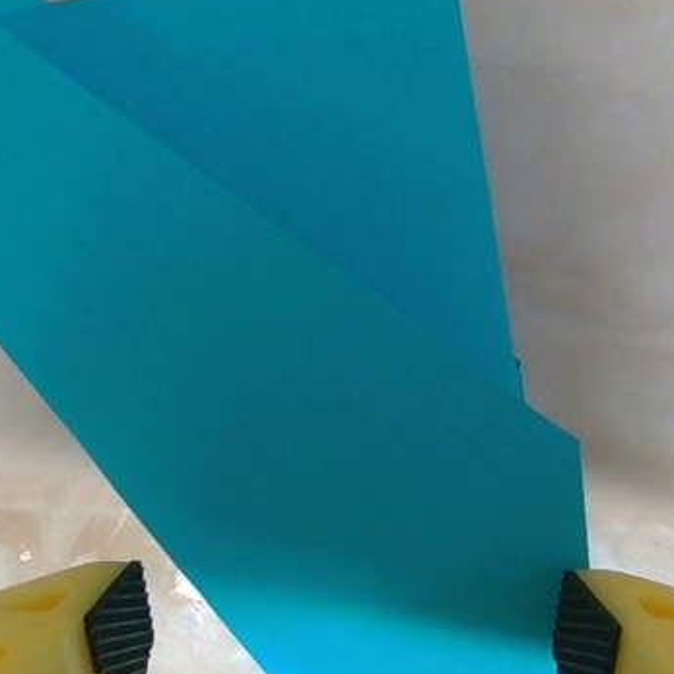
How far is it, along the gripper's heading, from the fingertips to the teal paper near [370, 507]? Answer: 0.4 in ahead.
